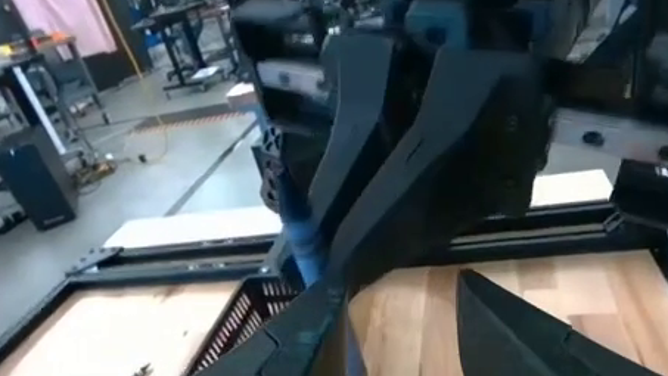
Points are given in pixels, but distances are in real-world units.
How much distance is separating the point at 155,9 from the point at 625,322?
238.91 inches

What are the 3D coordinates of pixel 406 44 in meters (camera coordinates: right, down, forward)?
(0.024, -0.046, 0.157)

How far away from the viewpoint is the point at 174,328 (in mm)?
552

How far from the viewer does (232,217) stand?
759 millimetres

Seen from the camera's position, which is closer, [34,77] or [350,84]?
[350,84]

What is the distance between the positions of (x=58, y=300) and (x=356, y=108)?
66.0cm

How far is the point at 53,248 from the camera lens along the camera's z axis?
298.5 cm

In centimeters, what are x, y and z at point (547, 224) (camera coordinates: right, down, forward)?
(24.2, 4.2, 52.4)

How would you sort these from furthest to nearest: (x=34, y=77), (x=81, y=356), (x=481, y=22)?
(x=34, y=77) > (x=81, y=356) > (x=481, y=22)

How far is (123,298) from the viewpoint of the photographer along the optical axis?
640mm

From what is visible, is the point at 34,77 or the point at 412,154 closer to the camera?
the point at 412,154

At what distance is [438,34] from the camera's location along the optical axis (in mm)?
161

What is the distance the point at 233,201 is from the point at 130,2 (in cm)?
384.9

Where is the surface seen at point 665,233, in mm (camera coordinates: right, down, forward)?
(330, 45, 451)

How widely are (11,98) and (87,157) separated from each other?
68.1 cm

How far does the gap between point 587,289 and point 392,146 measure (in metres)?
0.38

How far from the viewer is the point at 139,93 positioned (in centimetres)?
600.2

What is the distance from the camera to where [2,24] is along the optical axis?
12.845 feet

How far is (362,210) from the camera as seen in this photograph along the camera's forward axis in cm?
12.8

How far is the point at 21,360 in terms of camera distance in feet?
1.87

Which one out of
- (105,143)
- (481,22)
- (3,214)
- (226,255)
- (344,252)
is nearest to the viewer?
(344,252)

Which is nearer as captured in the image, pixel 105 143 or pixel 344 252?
pixel 344 252

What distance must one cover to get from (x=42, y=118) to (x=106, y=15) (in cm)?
197.9
